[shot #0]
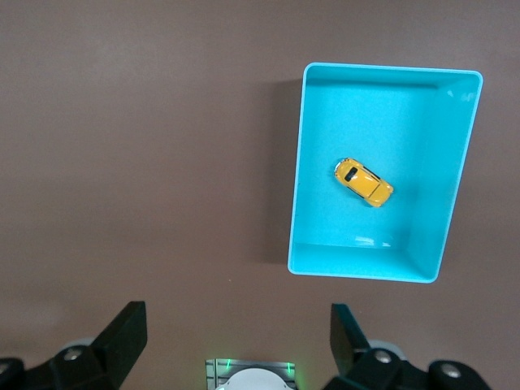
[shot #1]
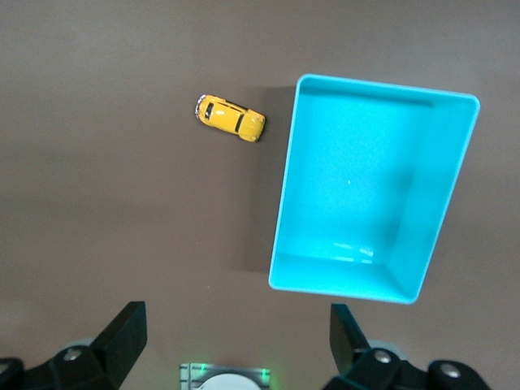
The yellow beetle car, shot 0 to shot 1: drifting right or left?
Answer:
Left.
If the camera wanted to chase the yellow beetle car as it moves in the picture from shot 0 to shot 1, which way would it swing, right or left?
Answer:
Left.
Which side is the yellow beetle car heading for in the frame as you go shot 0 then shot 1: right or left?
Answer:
Left.
